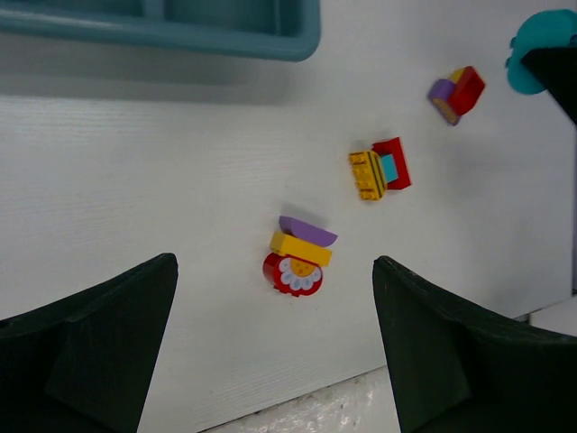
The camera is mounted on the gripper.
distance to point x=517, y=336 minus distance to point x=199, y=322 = -0.310 metres.
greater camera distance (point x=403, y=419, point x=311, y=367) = Point x=311, y=367.
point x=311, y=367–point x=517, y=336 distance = 0.407 metres.
